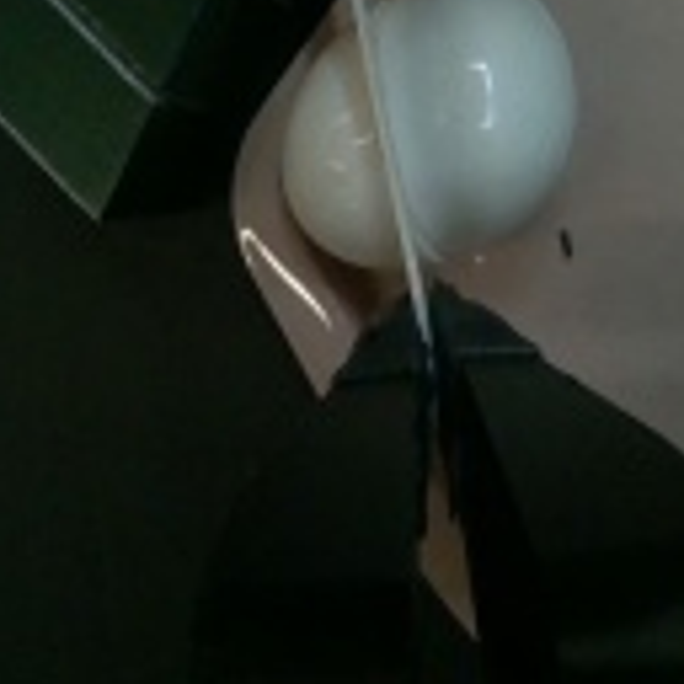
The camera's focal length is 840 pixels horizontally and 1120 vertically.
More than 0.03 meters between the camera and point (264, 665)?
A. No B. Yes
B
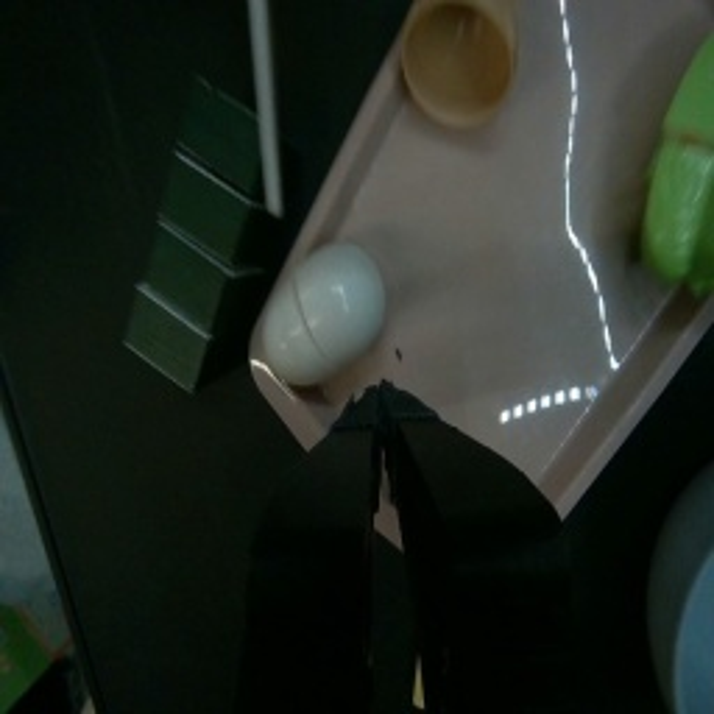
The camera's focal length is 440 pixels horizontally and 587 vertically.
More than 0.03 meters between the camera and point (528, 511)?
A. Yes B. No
A
